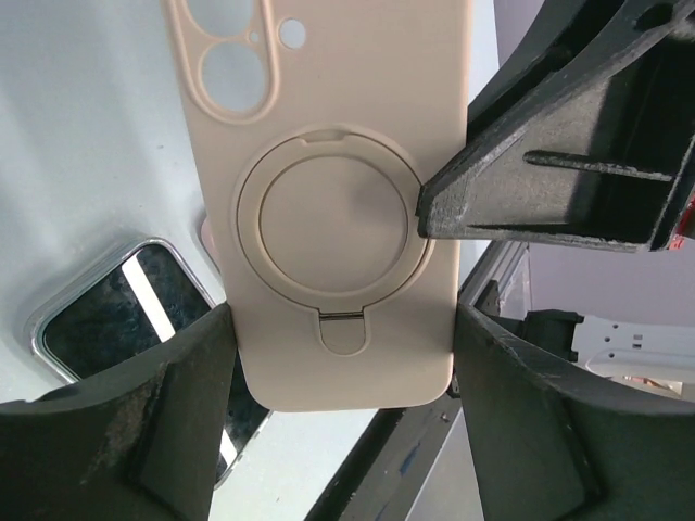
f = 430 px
Carrying the phone @ (124,309) to the beige case @ (341,297) means a horizontal move to the right in the frame.
Pushing the phone @ (124,309) to the beige case @ (341,297) moves it, in depth from the camera, closer
